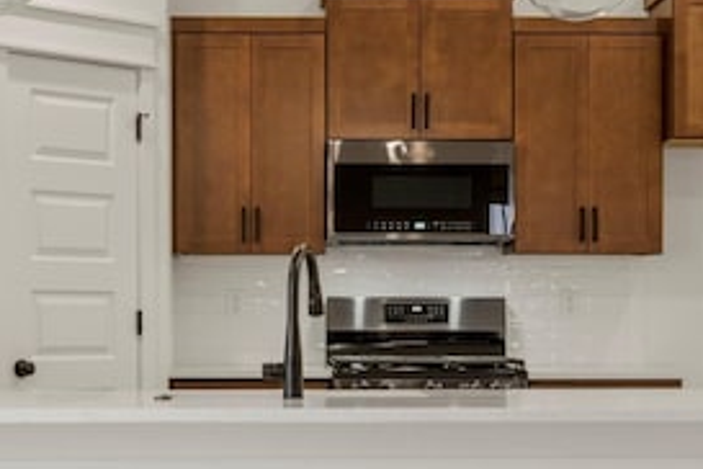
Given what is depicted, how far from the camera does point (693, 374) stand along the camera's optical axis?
5725 mm

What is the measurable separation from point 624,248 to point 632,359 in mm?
558

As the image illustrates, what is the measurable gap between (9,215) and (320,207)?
1.25 metres

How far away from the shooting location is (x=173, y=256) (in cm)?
553

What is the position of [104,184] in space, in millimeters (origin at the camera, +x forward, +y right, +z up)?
(5067, -918, 185)

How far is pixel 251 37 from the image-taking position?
5.41m

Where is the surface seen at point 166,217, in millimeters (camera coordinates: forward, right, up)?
(5201, -708, 63)

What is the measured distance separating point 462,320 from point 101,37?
6.13 ft

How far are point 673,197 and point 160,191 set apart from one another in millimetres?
2141

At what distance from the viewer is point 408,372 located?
17.0 ft

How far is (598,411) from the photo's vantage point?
9.60 ft

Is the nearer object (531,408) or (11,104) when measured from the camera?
(531,408)

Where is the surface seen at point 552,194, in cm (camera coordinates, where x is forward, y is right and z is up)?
(543, 79, 16)

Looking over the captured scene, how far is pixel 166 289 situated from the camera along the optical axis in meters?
5.15

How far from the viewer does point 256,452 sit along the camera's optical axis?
9.94ft

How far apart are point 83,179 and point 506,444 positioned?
2451 mm

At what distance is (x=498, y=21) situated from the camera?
5397 millimetres

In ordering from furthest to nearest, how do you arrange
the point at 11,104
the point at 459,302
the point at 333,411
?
the point at 459,302 → the point at 11,104 → the point at 333,411

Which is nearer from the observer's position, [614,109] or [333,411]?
[333,411]

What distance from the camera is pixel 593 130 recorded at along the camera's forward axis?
214 inches

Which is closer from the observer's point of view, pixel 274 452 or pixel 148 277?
pixel 274 452

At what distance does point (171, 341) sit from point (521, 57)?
5.82ft

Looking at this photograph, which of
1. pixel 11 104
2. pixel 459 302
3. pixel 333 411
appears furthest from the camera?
pixel 459 302
